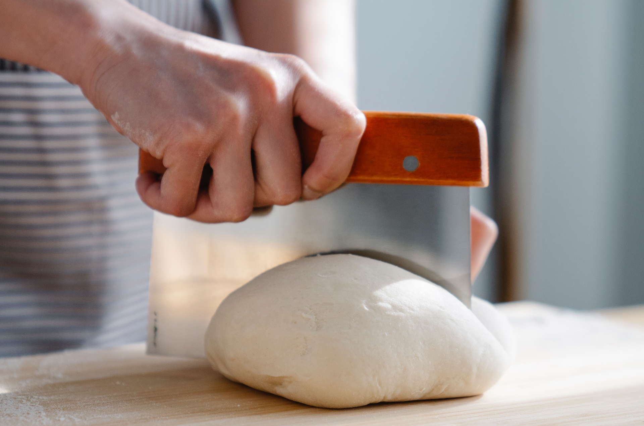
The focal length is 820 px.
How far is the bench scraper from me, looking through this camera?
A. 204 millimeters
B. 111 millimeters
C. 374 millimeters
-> C
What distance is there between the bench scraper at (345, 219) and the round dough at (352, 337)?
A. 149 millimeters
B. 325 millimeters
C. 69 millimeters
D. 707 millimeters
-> C
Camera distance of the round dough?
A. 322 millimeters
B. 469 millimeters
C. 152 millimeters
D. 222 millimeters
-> A
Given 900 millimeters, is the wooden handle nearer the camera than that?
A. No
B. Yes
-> B
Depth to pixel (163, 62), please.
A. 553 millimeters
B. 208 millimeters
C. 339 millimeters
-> C
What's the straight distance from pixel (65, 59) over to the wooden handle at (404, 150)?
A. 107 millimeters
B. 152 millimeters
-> B
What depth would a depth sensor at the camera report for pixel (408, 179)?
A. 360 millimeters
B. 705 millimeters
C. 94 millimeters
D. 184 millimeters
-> A
